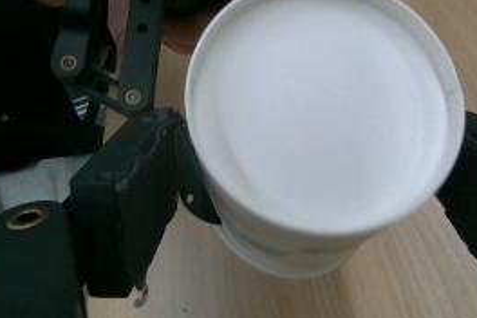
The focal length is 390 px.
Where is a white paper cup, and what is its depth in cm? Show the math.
Position in the image: (324, 100)
Endpoints: (199, 157), (456, 78)
Span in the image = sqrt((456 - 199)^2 + (157 - 78)^2) = 269 px
Real span: about 5.4 cm
Distance = focal length * real span / span in the image = 390 * 5.4 / 269 = 7.8 cm
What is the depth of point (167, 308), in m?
0.218
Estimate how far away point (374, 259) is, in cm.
20.8
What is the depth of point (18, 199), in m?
0.291
